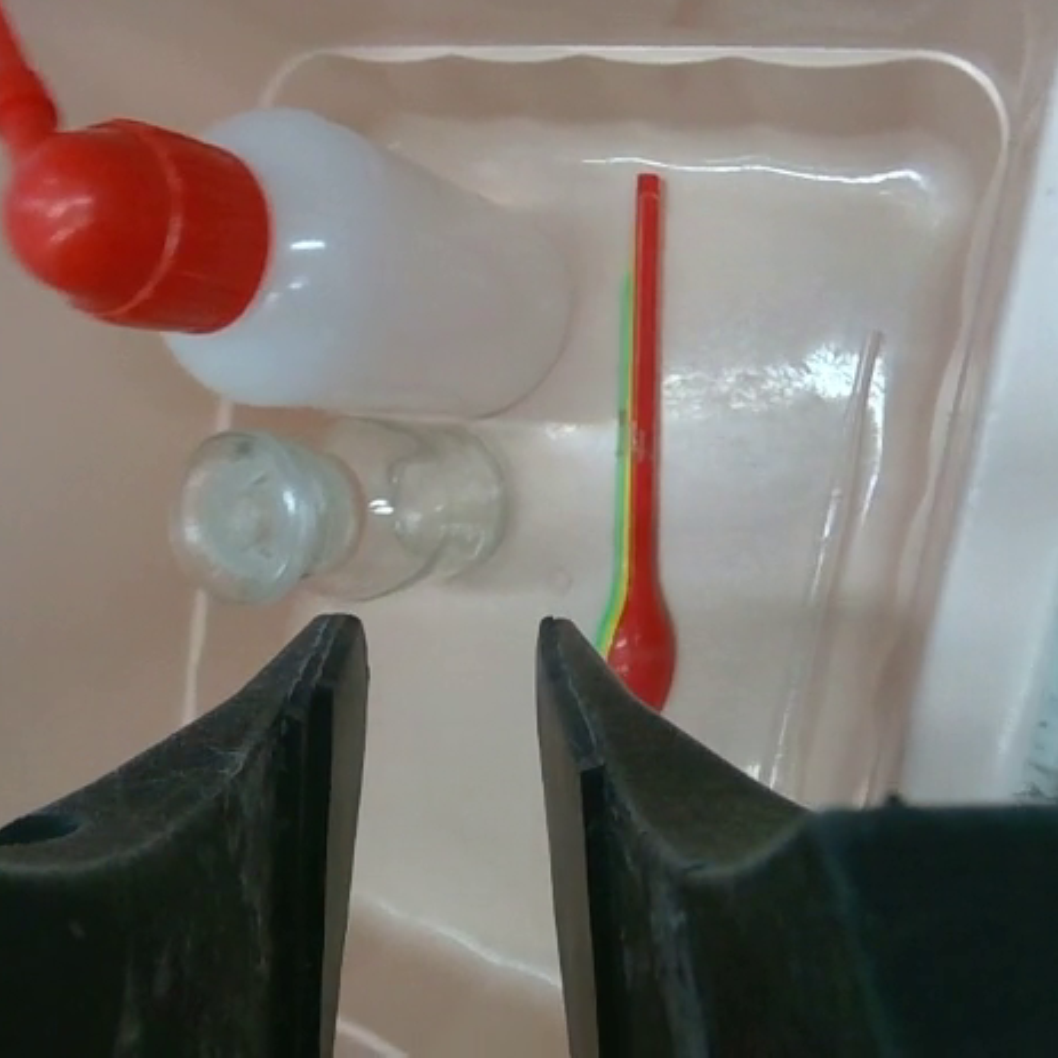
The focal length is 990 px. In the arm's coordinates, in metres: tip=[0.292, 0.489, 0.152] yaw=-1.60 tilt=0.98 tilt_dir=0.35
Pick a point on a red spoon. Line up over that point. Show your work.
Red spoon: at (643, 652)
Going straight down, the gripper lands at: (698, 587)
Offset right in the picture ≈ -0.012 m
Offset up in the picture ≈ -0.017 m
Picture right, in the arm's axes = (cos(yaw), sin(yaw)) = (cos(-1.60), sin(-1.60)) = (-0.029, -1.000)
Picture up, in the arm's axes = (-sin(yaw), cos(yaw)) = (1.000, -0.029)
Move = offset right × picture right + offset up × picture up = -0.012 × (-0.029, -1.000) + (-0.017) × (1.000, -0.029) = (-0.017, 0.012) m
New position = tip + move = (0.292, 0.489) + (-0.017, 0.012) = (0.275, 0.501) m
Distance to move = √((-0.017)² + 0.012²) = 0.021 m
Lined up to begin with (within 0.02 m)? 0.021 ≥ 0.02, so no
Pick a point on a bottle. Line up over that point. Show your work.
Bottle: at (339, 286)
Going straight down, the gripper lands at: (698, 587)
Offset right in the picture ≈ -0.034 m
Offset up in the picture ≈ 0.061 m
Picture right, in the arm's axes = (cos(yaw), sin(yaw)) = (cos(-1.60), sin(-1.60)) = (-0.029, -1.000)
Picture up, in the arm's axes = (-sin(yaw), cos(yaw)) = (1.000, -0.029)
Move = offset right × picture right + offset up × picture up = -0.034 × (-0.029, -1.000) + 0.061 × (1.000, -0.029) = (0.062, 0.032) m
New position = tip + move = (0.292, 0.489) + (0.062, 0.032) = (0.354, 0.521) m
Distance to move = √(0.062² + 0.032²) = 0.070 m
Lined up to begin with (within 0.02 m)? 0.070 ≥ 0.02, so no
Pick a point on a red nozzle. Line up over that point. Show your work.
Red nozzle: at (131, 211)
Going straight down, the gripper lands at: (698, 587)
Offset right in the picture ≈ -0.042 m
Offset up in the picture ≈ 0.066 m
Picture right, in the arm's axes = (cos(yaw), sin(yaw)) = (cos(-1.60), sin(-1.60)) = (-0.029, -1.000)
Picture up, in the arm's axes = (-sin(yaw), cos(yaw)) = (1.000, -0.029)
Move = offset right × picture right + offset up × picture up = -0.042 × (-0.029, -1.000) + 0.066 × (1.000, -0.029) = (0.067, 0.040) m
New position = tip + move = (0.292, 0.489) + (0.067, 0.040) = (0.359, 0.529) m
Distance to move = √(0.067² + 0.040²) = 0.078 m
Lined up to begin with (within 0.02 m)? 0.078 ≥ 0.02, so no
